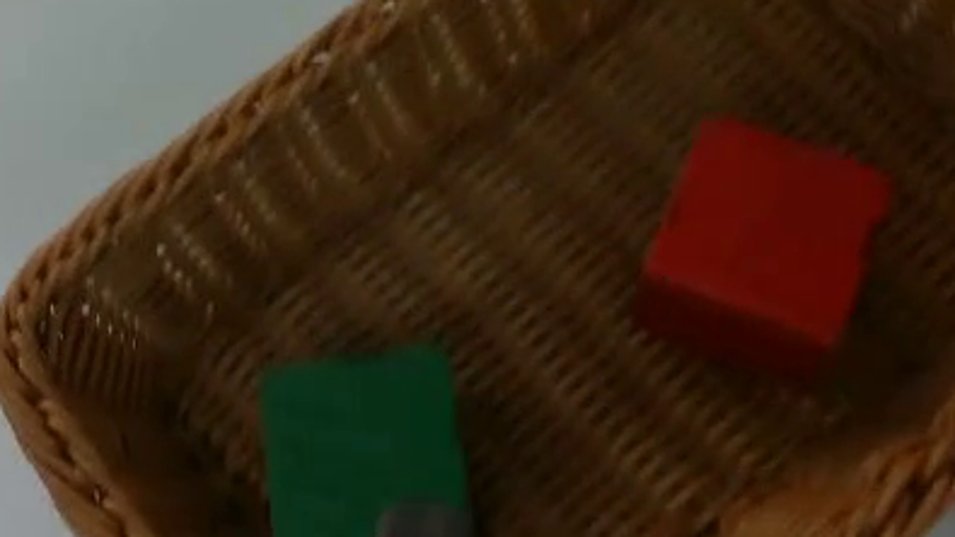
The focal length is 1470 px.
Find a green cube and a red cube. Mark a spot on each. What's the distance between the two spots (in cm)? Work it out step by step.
Green cube: at (359, 455), depth ≈ 36.0 cm
Red cube: at (765, 240), depth ≈ 36.9 cm
Difference in the image plane ≈ 11.4 cm
Depth difference = 36.9 - 36.0 = 0.9 cm
Total distance = sqrt(difference in the image plane^2 + depth difference^2) = sqrt(11.4^2 + 0.9^2) = 11.4 cm
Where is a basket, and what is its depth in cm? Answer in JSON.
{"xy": [378, 42], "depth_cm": 40.3}
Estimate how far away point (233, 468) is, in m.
0.42
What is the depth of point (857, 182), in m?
0.37
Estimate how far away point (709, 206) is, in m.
0.38
